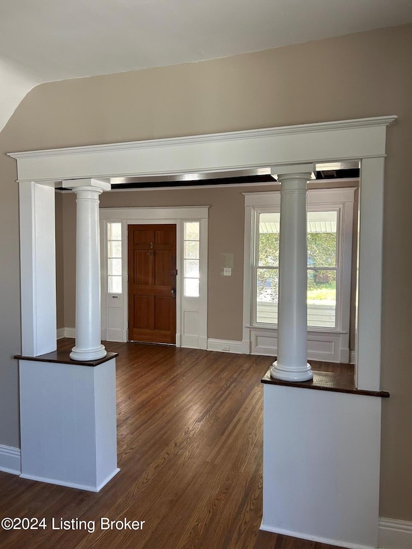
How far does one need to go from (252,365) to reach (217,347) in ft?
2.76

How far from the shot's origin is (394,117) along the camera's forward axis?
2.06 metres

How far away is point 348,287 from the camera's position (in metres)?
5.54

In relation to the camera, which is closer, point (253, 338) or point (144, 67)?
point (144, 67)

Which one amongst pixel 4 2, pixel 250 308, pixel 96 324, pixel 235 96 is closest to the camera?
pixel 4 2

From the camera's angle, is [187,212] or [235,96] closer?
[235,96]

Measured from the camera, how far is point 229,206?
608cm

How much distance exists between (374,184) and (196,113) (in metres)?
1.14

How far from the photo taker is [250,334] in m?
6.05

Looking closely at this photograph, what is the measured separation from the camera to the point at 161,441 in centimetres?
336

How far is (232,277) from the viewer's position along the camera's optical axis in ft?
20.0

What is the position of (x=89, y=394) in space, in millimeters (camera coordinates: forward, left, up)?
(2699, 787, -815)

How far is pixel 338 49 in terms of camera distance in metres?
2.19

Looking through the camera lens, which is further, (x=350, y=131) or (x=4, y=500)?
(x=4, y=500)

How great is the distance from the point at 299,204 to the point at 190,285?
4179 millimetres

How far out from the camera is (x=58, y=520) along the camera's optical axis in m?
2.41

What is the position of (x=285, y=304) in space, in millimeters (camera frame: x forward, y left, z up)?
(2367, -472, -176)

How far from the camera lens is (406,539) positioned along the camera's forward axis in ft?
7.09

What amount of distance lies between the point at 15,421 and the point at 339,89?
3.11m

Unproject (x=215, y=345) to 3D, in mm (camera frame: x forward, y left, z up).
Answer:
(6230, -156, -1117)

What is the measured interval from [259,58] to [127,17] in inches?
30.6

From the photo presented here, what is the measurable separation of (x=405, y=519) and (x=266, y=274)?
4022 millimetres

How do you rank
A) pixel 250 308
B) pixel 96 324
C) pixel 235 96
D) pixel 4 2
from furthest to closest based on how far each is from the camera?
1. pixel 250 308
2. pixel 96 324
3. pixel 235 96
4. pixel 4 2
